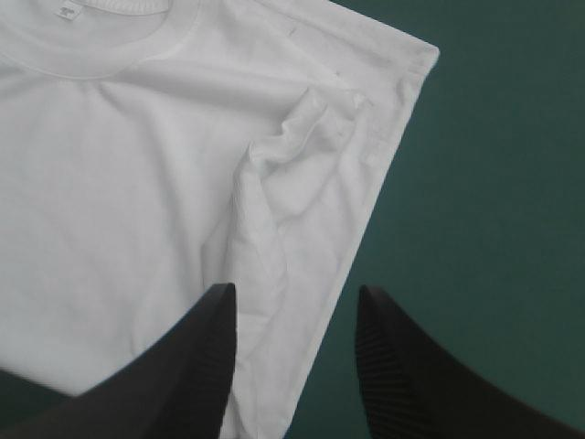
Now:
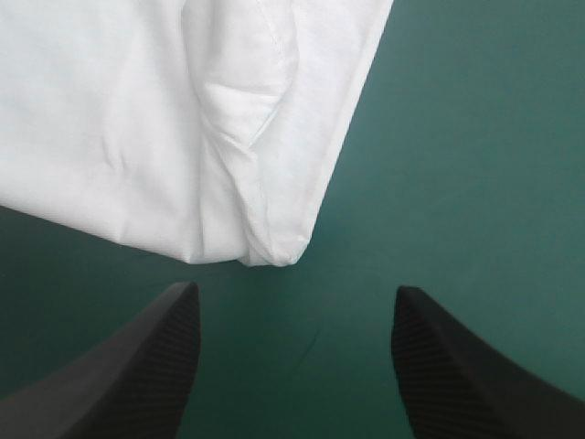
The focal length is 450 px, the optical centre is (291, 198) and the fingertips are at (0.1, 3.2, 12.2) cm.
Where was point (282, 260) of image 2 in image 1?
out of view
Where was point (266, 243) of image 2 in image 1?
[253, 433]
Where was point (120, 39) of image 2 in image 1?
[153, 260]
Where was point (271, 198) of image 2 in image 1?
[261, 388]
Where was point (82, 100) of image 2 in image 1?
[119, 304]
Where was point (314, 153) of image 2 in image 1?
[298, 350]
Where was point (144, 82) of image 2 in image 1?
[168, 293]
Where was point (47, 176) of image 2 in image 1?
[84, 364]
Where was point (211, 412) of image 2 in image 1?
out of view
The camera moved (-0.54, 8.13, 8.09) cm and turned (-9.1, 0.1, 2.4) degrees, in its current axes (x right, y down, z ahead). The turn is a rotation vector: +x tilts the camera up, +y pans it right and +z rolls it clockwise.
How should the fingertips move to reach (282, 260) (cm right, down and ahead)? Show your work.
Same point in image 1: out of view, so can't triangulate
Estimated depth ≈ 25.1 cm
Right of the camera = (x - centre x) × depth / focal length = (282 - 291) × 25.1 / 450 = -0.5 cm
Down from the camera = (y - centre y) × depth / focal length = (260 - 198) × 25.1 / 450 = 3.5 cm
From the fingertips = (right, down, depth) - fingertips = (-0.5, 3.5, 25.1) - (0.1, 3.2, 12.2) = (-0.6, 0.3, 12.9) cm
Between the fingers? no
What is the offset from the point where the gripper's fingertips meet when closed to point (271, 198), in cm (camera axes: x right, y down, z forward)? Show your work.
Same point in image 1: (261, 388)
Lens distortion: small
Without the rotation = (261, 388) rotated by (9.1, -0.1, -2.4) degrees = (268, 310)
Shift in y = 310 - 198 = 112 px
Pixels from centre = 310 - 198 = 112 px
Depth = (focal length × move down - pixels from centre × move ahead) / shift = (450 × 8.13 - 112 × 8.09) / 112 = (3658.5 - 906.08) / 112 = 2752.42 / 112 = 24.6 cm
Right of the camera = (x - centre x) × depth / focal length = (271 - 291) × 24.6 / 450 = -1.1 cm
Down from the camera = (y - centre y) × depth / focal length = (198 - 198) × 24.6 / 450 = 0.0 cm
From the fingertips = (right, down, depth) - fingertips = (-1.1, 0.0, 24.6) - (0.1, 3.2, 12.2) = (-1.2, -3.2, 12.4) cm
Between the fingers? no
